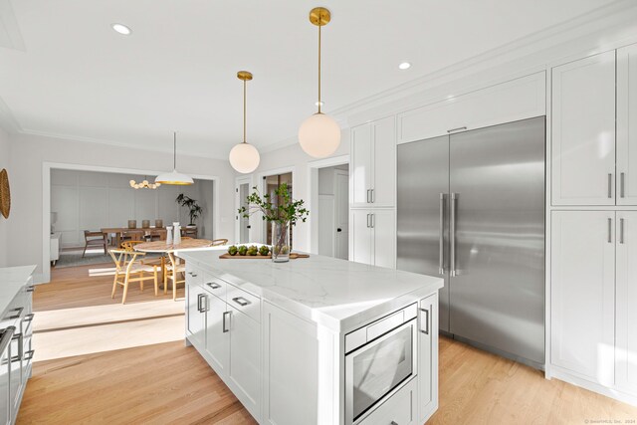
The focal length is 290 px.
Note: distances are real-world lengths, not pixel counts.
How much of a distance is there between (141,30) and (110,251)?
2943 mm

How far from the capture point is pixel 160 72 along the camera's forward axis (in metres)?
2.78

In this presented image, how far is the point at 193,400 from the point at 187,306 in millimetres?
859

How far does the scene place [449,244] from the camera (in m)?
2.72

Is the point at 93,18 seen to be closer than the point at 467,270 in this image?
Yes

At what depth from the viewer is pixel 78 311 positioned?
143 inches

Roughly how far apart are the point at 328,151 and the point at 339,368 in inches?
53.0

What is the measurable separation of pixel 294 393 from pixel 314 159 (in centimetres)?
404

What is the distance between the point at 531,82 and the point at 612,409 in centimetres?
231

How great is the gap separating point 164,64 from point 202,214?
29.6 ft

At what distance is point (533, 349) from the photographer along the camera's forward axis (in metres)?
2.28

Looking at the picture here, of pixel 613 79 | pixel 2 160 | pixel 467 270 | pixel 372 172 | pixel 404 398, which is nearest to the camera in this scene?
pixel 404 398

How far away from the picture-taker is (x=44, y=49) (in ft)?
7.79

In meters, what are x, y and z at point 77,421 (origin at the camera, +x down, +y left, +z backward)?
(1.27, 1.46, -1.78)

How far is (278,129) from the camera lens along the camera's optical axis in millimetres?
4836

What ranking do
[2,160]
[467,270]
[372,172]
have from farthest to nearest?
[2,160]
[372,172]
[467,270]

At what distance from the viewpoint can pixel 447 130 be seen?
8.96 ft

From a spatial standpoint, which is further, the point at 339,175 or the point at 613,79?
the point at 339,175

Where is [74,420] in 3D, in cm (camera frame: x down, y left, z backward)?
(127, 149, -179)

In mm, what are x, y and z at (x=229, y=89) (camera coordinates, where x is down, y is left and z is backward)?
(-1330, 960, -3168)

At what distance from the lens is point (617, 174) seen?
191 cm

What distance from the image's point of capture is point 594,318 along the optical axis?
6.59ft

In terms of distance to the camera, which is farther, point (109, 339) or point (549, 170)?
point (109, 339)
